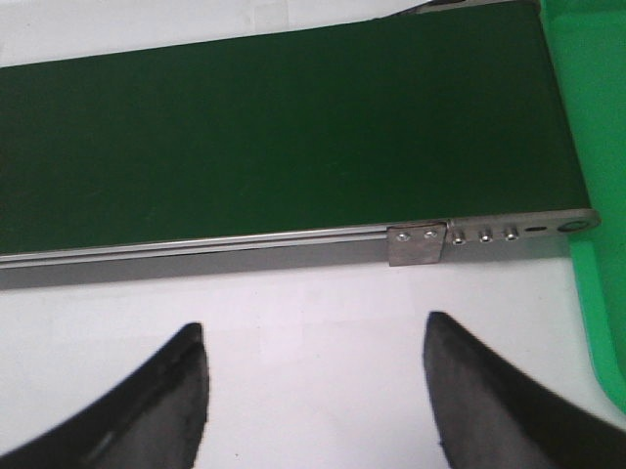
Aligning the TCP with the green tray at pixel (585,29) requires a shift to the right.
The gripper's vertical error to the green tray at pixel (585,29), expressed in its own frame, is 8.0 cm up.
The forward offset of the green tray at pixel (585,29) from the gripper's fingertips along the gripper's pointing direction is 32.2 cm.
